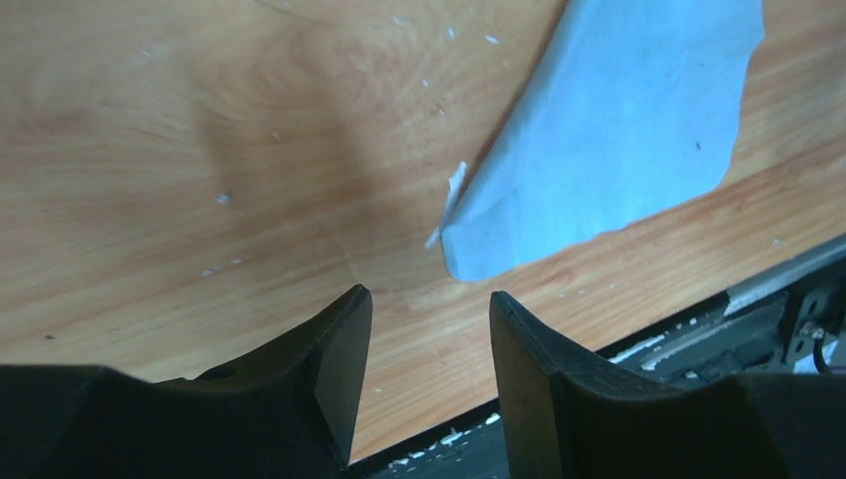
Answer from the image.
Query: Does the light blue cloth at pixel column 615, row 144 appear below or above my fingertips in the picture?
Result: above
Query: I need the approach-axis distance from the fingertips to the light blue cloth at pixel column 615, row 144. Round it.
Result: around 6 centimetres
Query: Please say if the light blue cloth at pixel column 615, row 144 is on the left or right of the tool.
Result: right
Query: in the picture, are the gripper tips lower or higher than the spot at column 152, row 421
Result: higher
